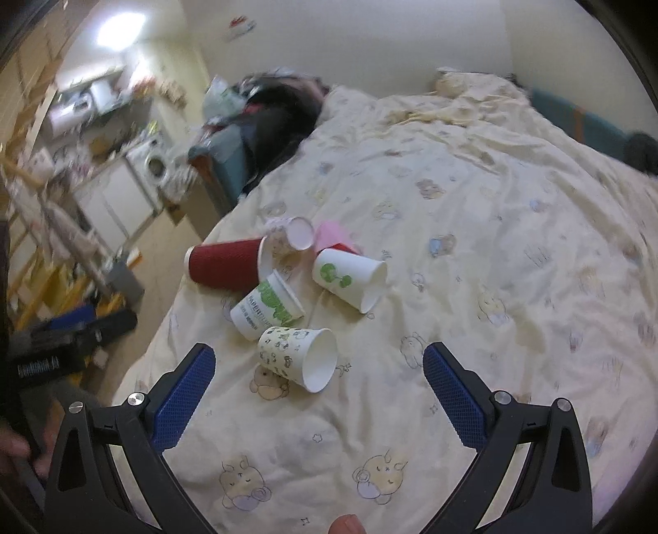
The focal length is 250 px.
How far off is the point at [493, 374] from whoever took this picture? A rough figure will do. -> Roughly 219 mm
Tell me the distance from the camera to the point at [194, 440]. A rough figure will do. -> Roughly 215 mm
Which of these two is further from the camera: the point at [479, 98], the point at [375, 219]? -> The point at [479, 98]
Which is closer: the point at [384, 273], the point at [166, 229]? -> The point at [384, 273]
distance the point at [166, 229] and the point at [479, 98]
A rough figure will do. -> Roughly 2447 mm
Say whether the point at [413, 276] is located less than 660 mm from the camera that shot this. (yes/no) -> Yes
